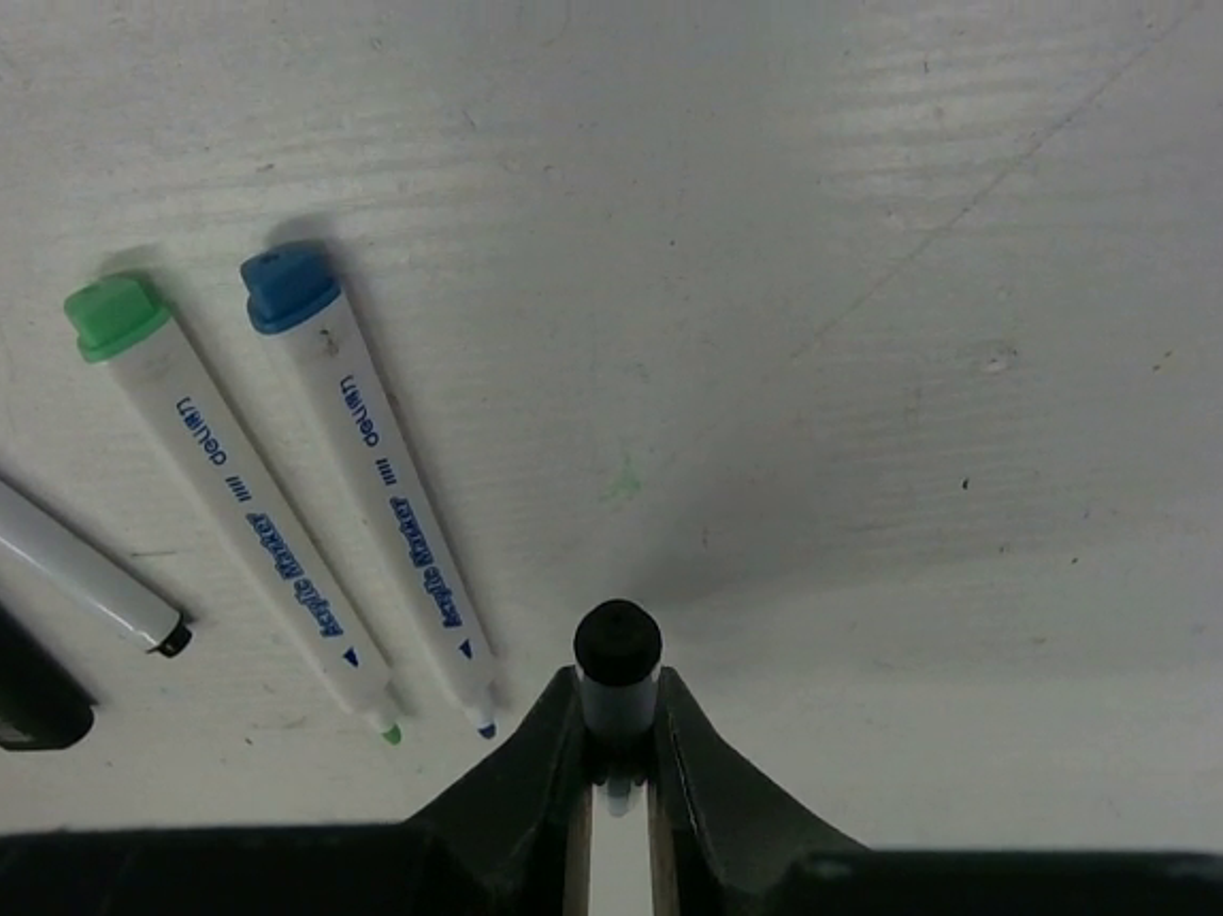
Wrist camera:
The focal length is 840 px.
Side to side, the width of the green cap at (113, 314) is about 0.01m.
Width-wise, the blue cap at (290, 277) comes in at 0.01m.
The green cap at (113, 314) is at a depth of 0.11m.
